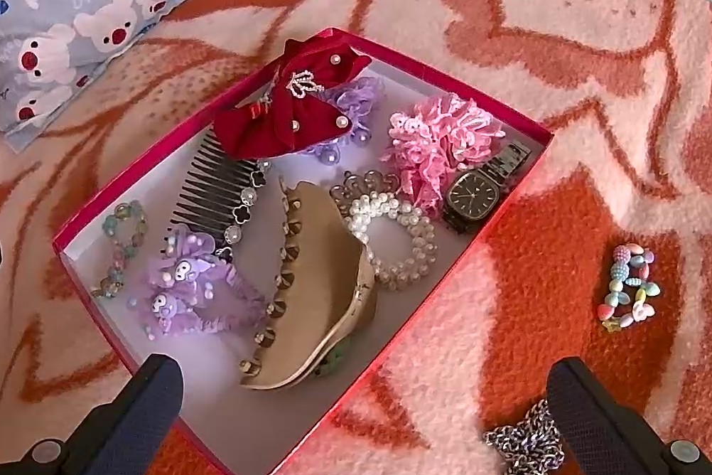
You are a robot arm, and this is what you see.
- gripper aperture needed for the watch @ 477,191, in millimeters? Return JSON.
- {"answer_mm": 27}
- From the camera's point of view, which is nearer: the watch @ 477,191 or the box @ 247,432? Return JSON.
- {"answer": "box"}
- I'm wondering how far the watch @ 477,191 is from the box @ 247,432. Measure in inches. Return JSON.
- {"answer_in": 7}
